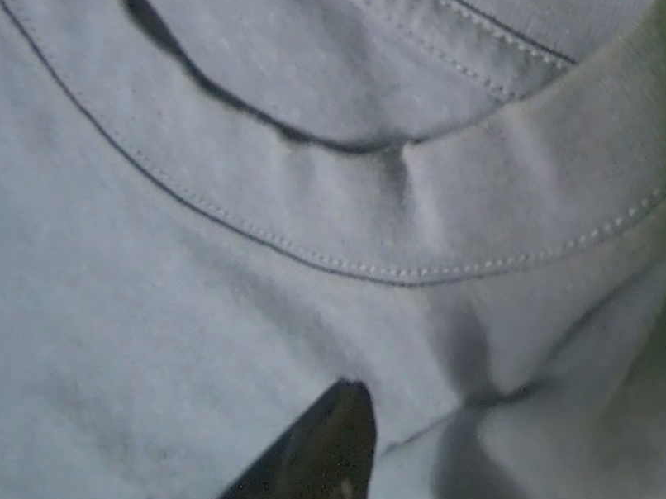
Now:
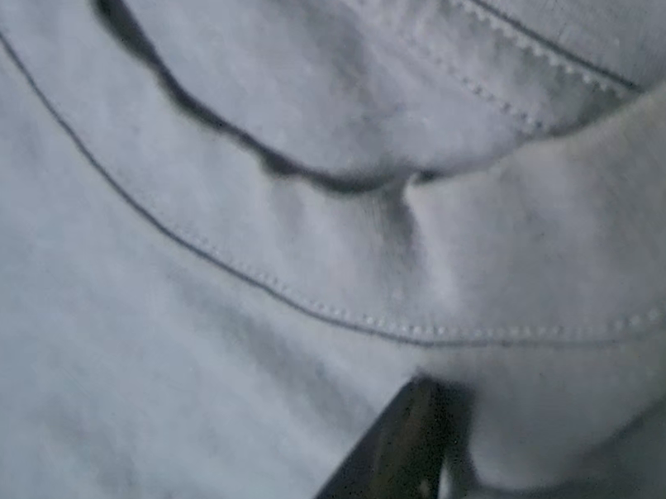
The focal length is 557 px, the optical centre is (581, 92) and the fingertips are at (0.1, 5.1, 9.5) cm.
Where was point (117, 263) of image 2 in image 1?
[129, 234]
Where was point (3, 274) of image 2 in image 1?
[6, 255]
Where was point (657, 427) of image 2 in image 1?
[602, 320]
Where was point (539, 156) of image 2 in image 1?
[509, 115]
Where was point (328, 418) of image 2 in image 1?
[324, 359]
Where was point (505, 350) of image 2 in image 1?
[479, 281]
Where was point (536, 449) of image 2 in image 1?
[506, 349]
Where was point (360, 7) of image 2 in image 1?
[366, 6]
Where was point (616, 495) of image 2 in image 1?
[574, 379]
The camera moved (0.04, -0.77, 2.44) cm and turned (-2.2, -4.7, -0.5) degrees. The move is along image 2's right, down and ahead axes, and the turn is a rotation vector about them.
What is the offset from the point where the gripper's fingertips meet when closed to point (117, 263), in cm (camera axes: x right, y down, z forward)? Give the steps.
Match in image 1: (129, 234)
Lens distortion: small
With the camera's turn undone = (129, 234) rotated by (2.2, 4.7, 0.5) degrees = (203, 200)
Parallax in x = 203 − 117 = 86 px
Pixels from centre = 203 − 581 = -378 px
Depth = (focal length × move right − pixels from centre × move ahead) / parallax = (557 × 0.04 − (-378) × 2.44) / 86 = (22.28 − (-922.32)) / 86 = 944.6 / 86 = 11.0 cm
Right of the camera ≈ -9.2 cm
Down from the camera ≈ 3.1 cm
From the fingertips = (right, down, depth) − fingertips = (-9.2, 3.1, 11.0) − (0.1, 5.1, 9.5) = (-9.3, -2.0, 1.5) cm
Would closing now pinch that exact spot? no
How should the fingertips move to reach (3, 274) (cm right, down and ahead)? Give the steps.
Match in image 1: (6, 255)
Lens distortion: small
With the camera's turn undone = (6, 255) rotated by (2.2, 4.7, 0.5) degrees = (97, 216)
Parallax in x = 97 − 3 = 94 px
Pixels from centre = 97 − 581 = -484 px
Depth = (focal length × move right − pixels from centre × move ahead) / parallax = (557 × 0.04 − (-484) × 2.44) / 94 = (22.28 − (-1180.96)) / 94 = 1203.24 / 94 = 12.8 cm
Right of the camera ≈ -13.3 cm
Down from the camera ≈ 3.9 cm
From the fingertips = (right, down, depth) − fingertips = (-13.3, 3.9, 12.8) − (0.1, 5.1, 9.5) = (-13.4, -1.2, 3.3) cm
Would closing now pinch that exact spot? no
